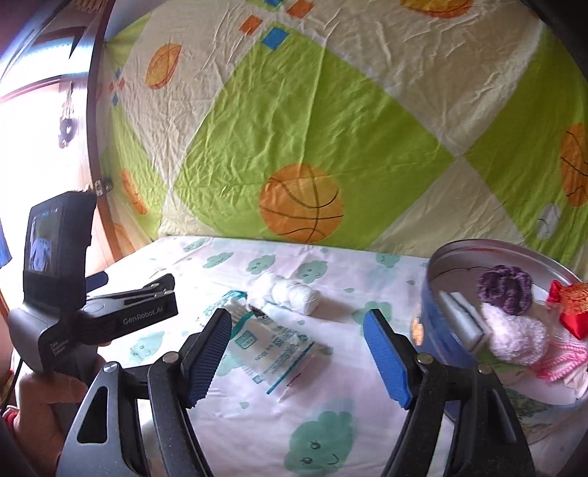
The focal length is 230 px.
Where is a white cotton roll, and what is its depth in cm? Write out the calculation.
Pixel: (274, 288)
Opposite edges: (282, 306), (287, 279)
Span in the image = sqrt((287 - 282)**2 + (306 - 279)**2) = 27 px
True span ~ 3.4 cm
Distance = focal length * true span / span in the image = 230 * 3.4 / 27 = 29.0 cm
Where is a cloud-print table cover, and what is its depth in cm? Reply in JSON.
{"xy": [337, 421], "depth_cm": 13.6}
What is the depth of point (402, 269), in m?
0.322
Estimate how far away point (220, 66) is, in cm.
28.5
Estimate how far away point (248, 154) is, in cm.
34.9
